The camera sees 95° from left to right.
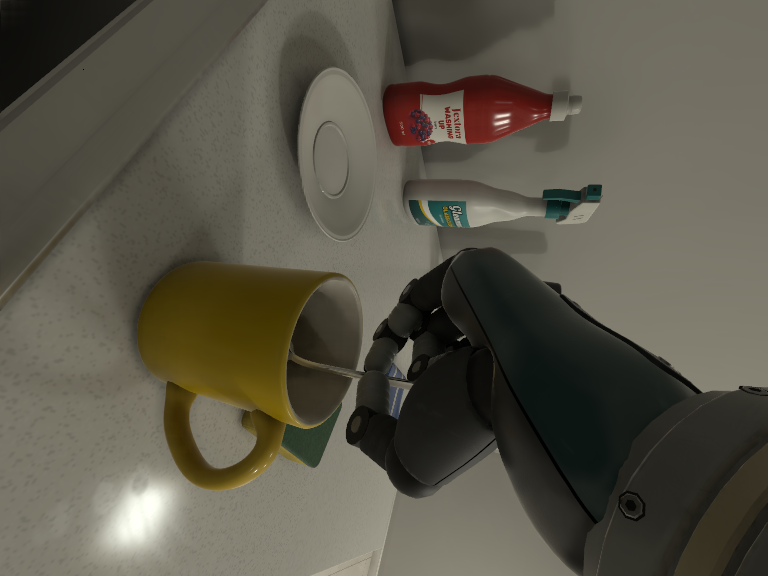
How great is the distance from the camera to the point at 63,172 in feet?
0.472

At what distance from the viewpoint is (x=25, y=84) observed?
137 millimetres

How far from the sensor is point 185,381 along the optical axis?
175 millimetres

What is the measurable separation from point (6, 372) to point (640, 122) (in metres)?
0.651

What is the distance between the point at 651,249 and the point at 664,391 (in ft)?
2.473

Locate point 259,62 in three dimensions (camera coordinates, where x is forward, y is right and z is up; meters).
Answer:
(0.240, -0.086, 0.155)

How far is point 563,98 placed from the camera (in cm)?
37.8

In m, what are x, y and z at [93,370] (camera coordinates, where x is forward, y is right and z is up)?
(0.165, -0.138, -0.039)

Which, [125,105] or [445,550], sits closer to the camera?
[125,105]

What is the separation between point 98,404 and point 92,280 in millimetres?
61

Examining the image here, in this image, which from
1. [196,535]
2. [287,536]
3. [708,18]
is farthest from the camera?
[708,18]

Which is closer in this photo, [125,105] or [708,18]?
[125,105]

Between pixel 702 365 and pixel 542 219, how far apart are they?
75.5 centimetres

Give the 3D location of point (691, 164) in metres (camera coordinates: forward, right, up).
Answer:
(0.503, 0.443, 0.178)

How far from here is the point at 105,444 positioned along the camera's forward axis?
17.4 cm

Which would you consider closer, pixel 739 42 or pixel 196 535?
pixel 196 535

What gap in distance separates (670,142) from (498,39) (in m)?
0.281

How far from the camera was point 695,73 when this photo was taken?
40.9 cm

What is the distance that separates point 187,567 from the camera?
9.09 inches

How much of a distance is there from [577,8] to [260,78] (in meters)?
0.373

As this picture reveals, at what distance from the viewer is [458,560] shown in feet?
11.296

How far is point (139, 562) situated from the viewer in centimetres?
19.8

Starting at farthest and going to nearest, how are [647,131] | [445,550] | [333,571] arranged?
[445,550] > [333,571] > [647,131]
